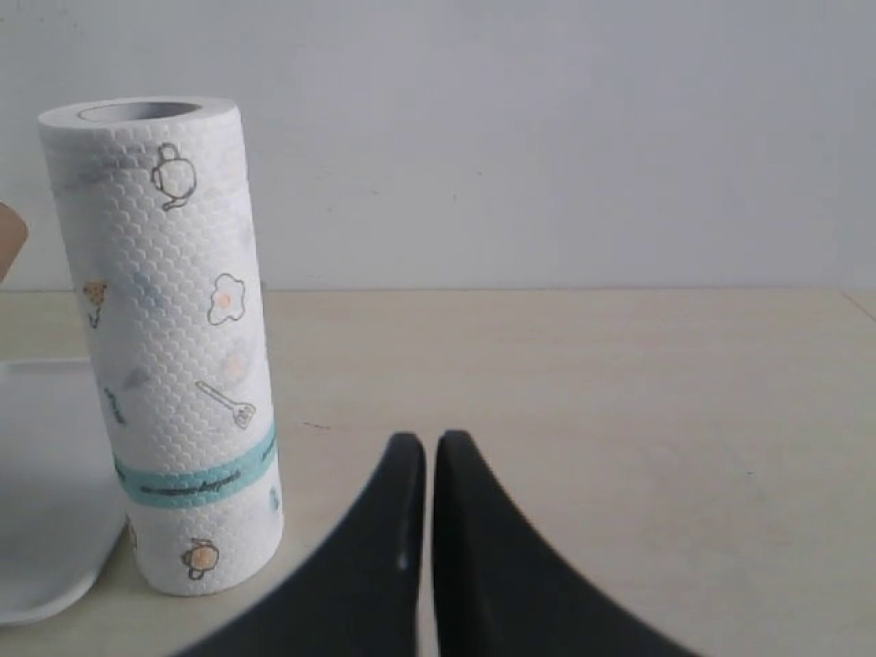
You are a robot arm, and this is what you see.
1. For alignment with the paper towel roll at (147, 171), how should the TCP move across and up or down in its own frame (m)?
Left 0.114 m, up 0.025 m.
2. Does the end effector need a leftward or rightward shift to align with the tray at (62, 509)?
Left.
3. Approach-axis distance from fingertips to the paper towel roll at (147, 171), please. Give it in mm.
About 174 mm.
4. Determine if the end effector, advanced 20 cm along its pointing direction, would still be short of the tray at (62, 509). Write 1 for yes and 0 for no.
1
